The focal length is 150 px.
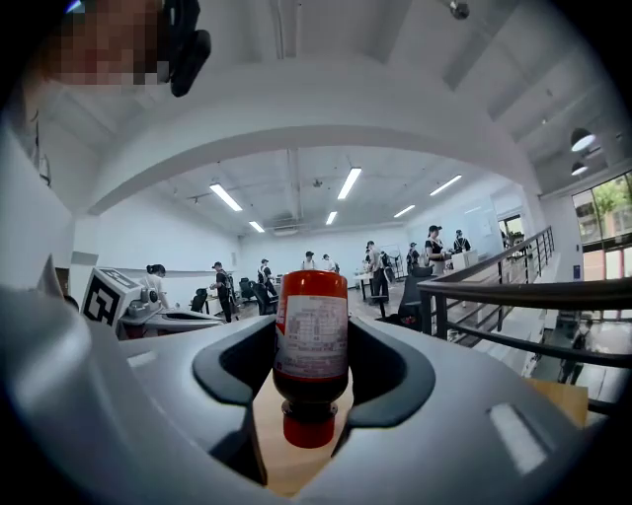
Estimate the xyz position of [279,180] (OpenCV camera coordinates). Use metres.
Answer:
(-0.894, -1.768, 3.632)

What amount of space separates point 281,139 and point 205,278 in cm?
487.2

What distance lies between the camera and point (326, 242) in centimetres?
601.4

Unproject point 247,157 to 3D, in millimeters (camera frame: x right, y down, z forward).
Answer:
(-1391, -1907, 2668)

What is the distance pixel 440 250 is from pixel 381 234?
12.772ft

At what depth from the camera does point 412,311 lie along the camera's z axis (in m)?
1.562

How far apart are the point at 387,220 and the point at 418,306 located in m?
5.527

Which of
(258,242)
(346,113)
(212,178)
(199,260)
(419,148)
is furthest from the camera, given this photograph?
(258,242)

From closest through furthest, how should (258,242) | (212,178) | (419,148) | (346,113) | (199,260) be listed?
1. (346,113)
2. (419,148)
3. (212,178)
4. (199,260)
5. (258,242)

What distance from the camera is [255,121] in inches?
33.66

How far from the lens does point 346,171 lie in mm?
3783

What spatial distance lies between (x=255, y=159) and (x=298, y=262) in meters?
4.060

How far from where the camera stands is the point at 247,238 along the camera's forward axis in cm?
596.3

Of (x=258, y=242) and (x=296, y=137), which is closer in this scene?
(x=296, y=137)

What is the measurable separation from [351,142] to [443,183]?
439.7cm

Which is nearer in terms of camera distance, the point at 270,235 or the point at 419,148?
the point at 419,148

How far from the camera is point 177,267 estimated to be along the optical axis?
300.7cm

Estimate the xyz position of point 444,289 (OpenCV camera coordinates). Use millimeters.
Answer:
(742, 231, 677)

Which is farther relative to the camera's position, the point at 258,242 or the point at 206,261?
the point at 258,242

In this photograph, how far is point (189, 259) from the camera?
3487mm

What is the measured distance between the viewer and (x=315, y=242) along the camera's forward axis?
599.8 centimetres

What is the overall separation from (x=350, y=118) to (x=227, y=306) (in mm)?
4512

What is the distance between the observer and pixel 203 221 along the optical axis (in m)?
4.274
